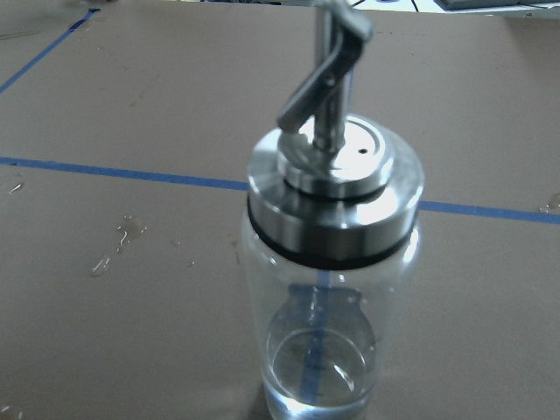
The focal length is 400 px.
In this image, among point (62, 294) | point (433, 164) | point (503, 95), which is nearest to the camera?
point (62, 294)

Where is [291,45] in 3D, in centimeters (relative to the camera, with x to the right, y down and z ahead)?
(1.4, -21.4, 53.1)

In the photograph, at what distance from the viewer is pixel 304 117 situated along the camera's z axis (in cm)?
10.7

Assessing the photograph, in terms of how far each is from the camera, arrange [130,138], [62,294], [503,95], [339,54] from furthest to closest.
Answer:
1. [503,95]
2. [130,138]
3. [62,294]
4. [339,54]

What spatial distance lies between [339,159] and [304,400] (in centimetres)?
11.8

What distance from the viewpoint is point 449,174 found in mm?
356

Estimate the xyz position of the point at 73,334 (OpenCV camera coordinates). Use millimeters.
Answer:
(-133, 81, 259)

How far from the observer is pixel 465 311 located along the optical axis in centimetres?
26.6

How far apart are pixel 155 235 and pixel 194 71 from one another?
0.257 meters

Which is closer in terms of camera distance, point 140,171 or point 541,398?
point 541,398

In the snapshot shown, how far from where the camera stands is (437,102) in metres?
0.434

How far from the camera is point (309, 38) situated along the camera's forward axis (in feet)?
1.791

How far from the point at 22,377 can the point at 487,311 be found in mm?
293

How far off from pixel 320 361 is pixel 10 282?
248mm

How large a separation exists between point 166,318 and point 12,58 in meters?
0.461

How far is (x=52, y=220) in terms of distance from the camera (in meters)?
0.327

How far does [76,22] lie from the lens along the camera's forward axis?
596 millimetres

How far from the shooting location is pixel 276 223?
11.1 centimetres

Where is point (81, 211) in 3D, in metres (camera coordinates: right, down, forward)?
(-0.164, 0.002, 0.334)

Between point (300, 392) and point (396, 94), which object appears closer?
point (300, 392)

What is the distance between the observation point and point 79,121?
423 millimetres

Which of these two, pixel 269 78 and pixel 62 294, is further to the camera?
pixel 269 78

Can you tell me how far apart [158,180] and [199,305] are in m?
0.135
